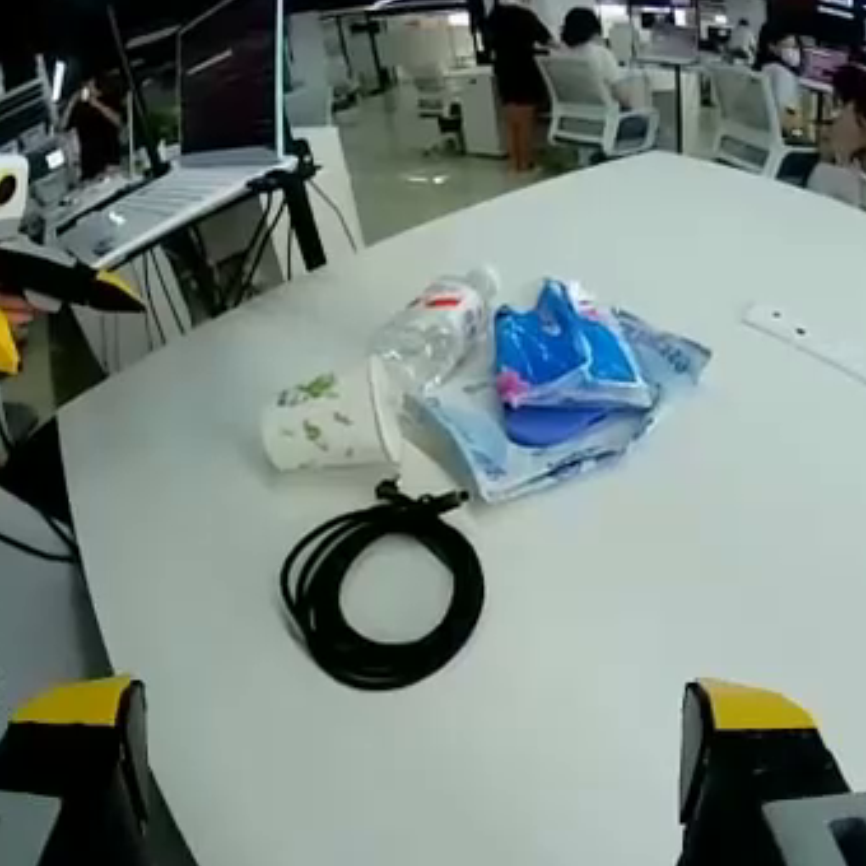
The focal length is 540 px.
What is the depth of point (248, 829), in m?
0.194
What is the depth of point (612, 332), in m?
0.378
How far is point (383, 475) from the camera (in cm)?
35.4
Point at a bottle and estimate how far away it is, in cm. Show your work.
Position in the image: (421, 347)
Endpoints: (418, 299), (468, 350)
Size in the image = √((468 - 418)² + (350 - 299)²) = 71 px
Actual size ≈ 5.5 cm
Distance from the camera = focal length · actual size / size in the image = 540 · 5.5 / 71 = 41.8 cm
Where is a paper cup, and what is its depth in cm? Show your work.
Position in the image: (332, 418)
Endpoints: (323, 373), (334, 464)
Size in the image = √((334 - 323)² + (464 - 373)²) = 92 px
Actual size ≈ 5.8 cm
Distance from the camera = focal length · actual size / size in the image = 540 · 5.8 / 92 = 34.0 cm
